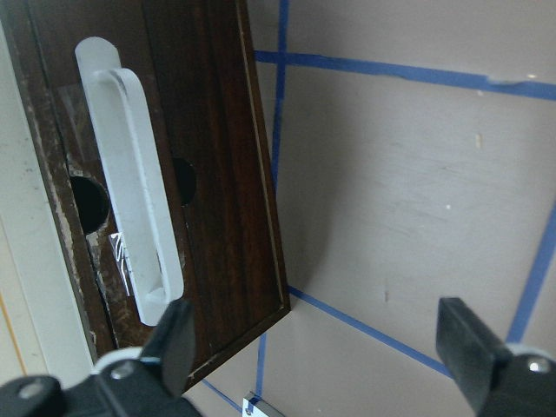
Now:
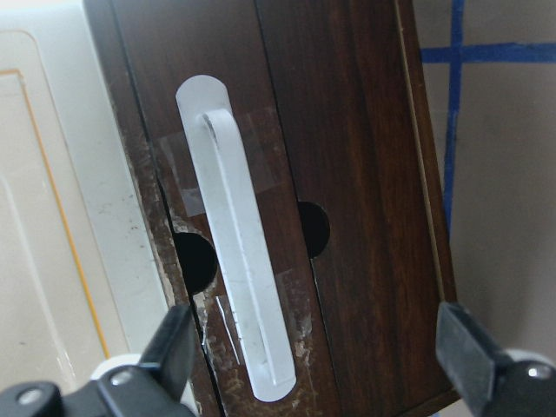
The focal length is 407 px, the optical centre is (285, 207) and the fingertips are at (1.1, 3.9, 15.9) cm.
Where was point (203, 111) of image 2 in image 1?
[102, 68]
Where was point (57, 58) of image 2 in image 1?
out of view
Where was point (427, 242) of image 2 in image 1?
[262, 197]
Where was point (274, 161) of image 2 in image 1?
[156, 120]
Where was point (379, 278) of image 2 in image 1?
[231, 223]
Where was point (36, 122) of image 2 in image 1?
out of view
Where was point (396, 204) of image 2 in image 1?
[241, 166]
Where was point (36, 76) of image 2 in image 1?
out of view
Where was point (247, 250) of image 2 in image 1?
[150, 187]
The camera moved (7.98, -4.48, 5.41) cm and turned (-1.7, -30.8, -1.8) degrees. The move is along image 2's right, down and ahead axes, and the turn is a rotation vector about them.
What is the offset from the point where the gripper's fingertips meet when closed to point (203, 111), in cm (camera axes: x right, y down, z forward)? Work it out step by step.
Match in image 1: (102, 68)
Lens distortion: small
Without the rotation = (102, 68) rotated by (1.7, 30.8, 1.8) degrees = (336, 64)
Shift in x = 336 - 203 = 133 px
Pixels from centre = 336 - 285 = 51 px
Depth = (focal length * move right - pixels from centre * move ahead) / shift = (407 * 7.98 - 51 * 5.41) / 133 = (3247.86 - 275.91) / 133 = 2971.95 / 133 = 22.3 cm
Right of the camera = (x - centre x) * depth / focal length = (203 - 285) * 22.3 / 407 = -4.5 cm
Down from the camera = (y - centre y) * depth / focal length = (111 - 207) * 22.3 / 407 = -5.3 cm
Offset = (right, down, depth) - fingertips = (-4.5, -5.3, 22.3) - (1.1, 3.9, 15.9) = (-5.6, -9.2, 6.4) cm
Between the fingers? no
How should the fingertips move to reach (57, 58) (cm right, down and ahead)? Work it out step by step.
Match in image 1: out of view, so can't triangulate
Estimated depth ~ 21.3 cm
Right of the camera = (x - centre x) * depth / focal length = (57 - 285) * 21.3 / 407 = -11.9 cm
Down from the camera = (y - centre y) * depth / focal length = (58 - 207) * 21.3 / 407 = -7.8 cm
Offset = (right, down, depth) - fingertips = (-11.9, -7.8, 21.3) - (1.1, 3.9, 15.9) = (-13.0, -11.7, 5.4) cm
Between the fingers? no
